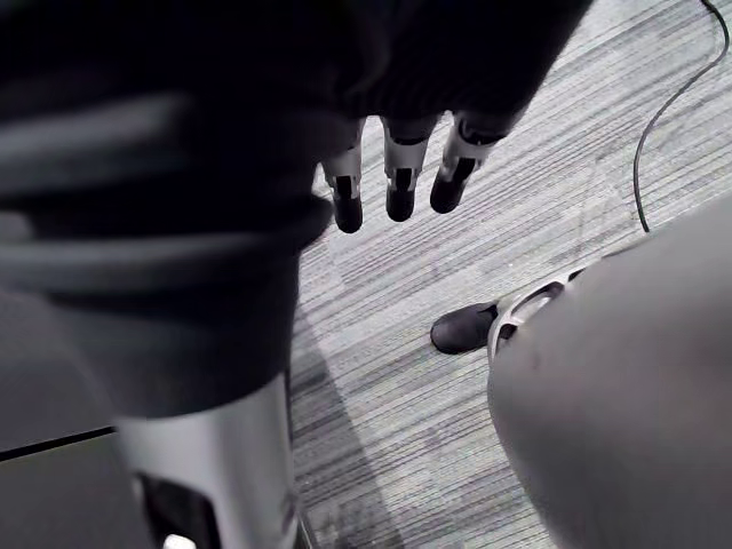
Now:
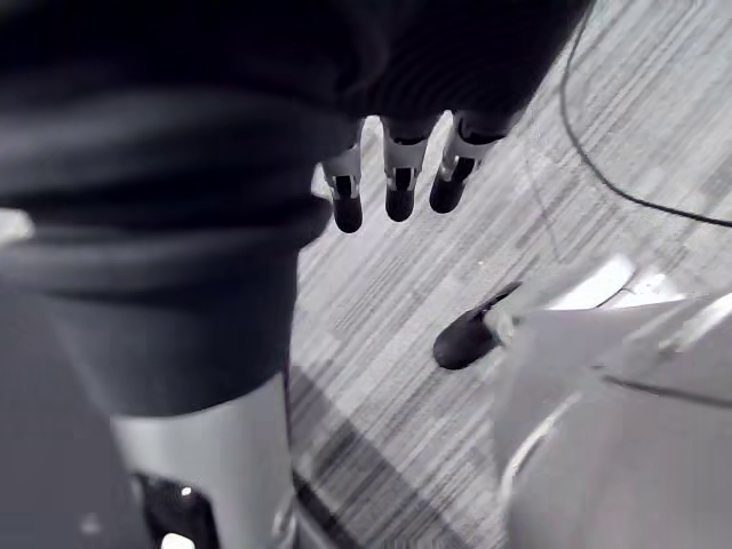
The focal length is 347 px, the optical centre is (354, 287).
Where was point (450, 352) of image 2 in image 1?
[446, 335]
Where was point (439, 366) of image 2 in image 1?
[431, 344]
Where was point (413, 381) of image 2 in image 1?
[400, 348]
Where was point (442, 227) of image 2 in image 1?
[487, 217]
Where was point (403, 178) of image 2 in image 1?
on the gripper
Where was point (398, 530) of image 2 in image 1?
[331, 475]
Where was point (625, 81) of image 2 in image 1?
[713, 150]
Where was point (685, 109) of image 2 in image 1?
out of view
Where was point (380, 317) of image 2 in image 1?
[394, 279]
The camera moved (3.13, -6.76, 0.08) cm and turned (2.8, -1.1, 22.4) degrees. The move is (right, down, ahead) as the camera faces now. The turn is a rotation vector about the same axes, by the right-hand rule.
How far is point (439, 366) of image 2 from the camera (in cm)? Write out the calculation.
Same point in image 1: (431, 344)
Lens distortion: small
Without the rotation = (431, 344) rotated by (-2.8, 1.1, -22.4) degrees = (458, 326)
Parallax in y = 326 - 366 = -40 px
Pixels from centre = 326 - 287 = 39 px
Depth = (focal length * move down - pixels from centre * move ahead) / parallax = (347 * (-6.76) - 39 * 0.08) / (-40) = (-2345.72 - 3.12) / (-40) = -2348.84 / (-40) = 58.7 cm
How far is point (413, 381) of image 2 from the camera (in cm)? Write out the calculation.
Same point in image 1: (400, 348)
Lens distortion: small
Without the rotation = (400, 348) rotated by (-2.8, 1.1, -22.4) degrees = (430, 342)
Parallax in y = 342 - 381 = -39 px
Pixels from centre = 342 - 287 = 55 px
Depth = (focal length * move down - pixels from centre * move ahead) / parallax = (347 * (-6.76) - 55 * 0.08) / (-39) = (-2345.72 - 4.4) / (-39) = -2350.12 / (-39) = 60.3 cm
